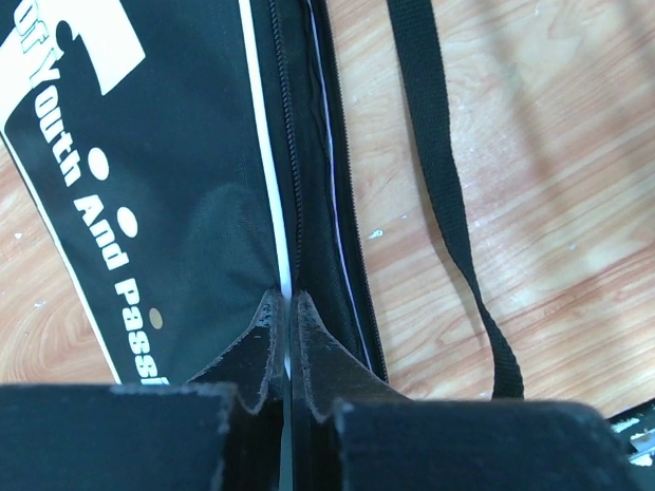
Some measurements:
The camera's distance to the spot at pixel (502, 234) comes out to 22.2cm.
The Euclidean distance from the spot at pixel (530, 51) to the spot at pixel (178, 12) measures 15.6cm.
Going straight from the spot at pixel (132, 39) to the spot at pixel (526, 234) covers 20.1cm.
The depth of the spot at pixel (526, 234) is 22.2cm.
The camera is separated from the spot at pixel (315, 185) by 21.4cm.
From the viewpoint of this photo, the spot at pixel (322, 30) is 20.8cm away.
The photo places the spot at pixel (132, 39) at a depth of 19.5cm.
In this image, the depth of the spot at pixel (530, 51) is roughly 20.9cm.
